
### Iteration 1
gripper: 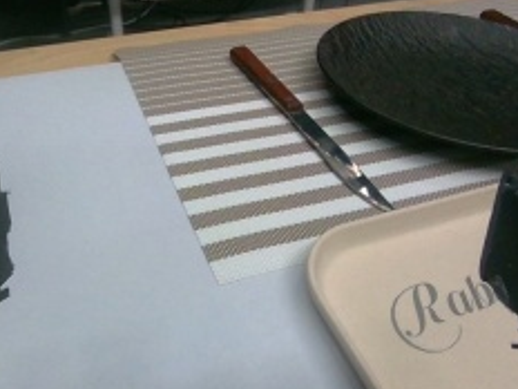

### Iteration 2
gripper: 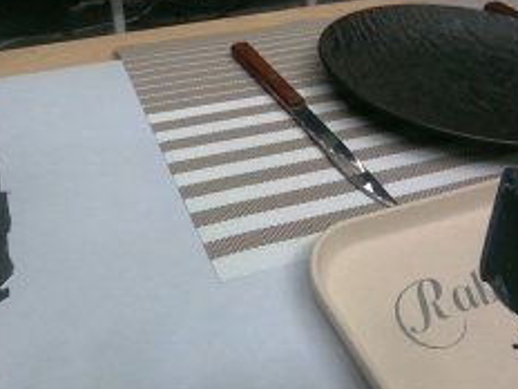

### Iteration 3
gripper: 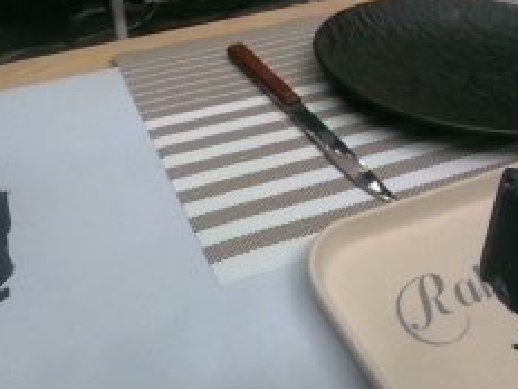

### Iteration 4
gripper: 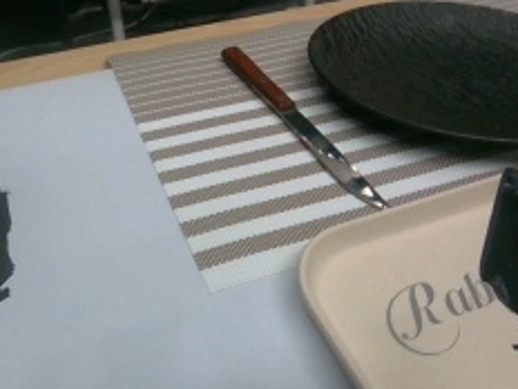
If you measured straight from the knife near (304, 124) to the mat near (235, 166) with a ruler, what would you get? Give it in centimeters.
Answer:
5.9 cm
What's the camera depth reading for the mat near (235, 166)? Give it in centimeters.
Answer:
29.3 cm
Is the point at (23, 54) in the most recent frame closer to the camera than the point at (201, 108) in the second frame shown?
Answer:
no
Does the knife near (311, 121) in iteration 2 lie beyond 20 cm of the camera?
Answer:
yes
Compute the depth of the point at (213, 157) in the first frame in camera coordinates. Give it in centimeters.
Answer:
29.9 cm
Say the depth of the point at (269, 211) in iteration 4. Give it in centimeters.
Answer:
26.5 cm
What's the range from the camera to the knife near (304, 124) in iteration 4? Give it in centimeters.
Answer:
32.0 cm
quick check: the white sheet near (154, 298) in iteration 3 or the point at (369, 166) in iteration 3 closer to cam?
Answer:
the white sheet near (154, 298) in iteration 3
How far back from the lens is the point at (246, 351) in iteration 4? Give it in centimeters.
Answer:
20.5 cm
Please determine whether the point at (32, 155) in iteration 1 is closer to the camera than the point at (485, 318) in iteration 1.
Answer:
no
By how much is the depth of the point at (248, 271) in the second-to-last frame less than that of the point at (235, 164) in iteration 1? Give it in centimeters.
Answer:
6.2 cm
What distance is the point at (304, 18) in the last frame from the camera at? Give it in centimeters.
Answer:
50.7 cm
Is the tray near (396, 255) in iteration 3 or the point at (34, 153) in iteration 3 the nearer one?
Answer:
the tray near (396, 255) in iteration 3
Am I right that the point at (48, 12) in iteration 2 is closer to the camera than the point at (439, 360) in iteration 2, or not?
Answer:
no
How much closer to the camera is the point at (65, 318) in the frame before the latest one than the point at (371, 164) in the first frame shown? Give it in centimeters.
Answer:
9.6 cm
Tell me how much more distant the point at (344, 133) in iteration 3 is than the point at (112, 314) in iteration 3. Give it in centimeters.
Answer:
10.4 cm
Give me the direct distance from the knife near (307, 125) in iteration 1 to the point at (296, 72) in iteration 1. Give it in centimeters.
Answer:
8.2 cm
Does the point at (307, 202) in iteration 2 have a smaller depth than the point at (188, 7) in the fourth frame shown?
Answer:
yes
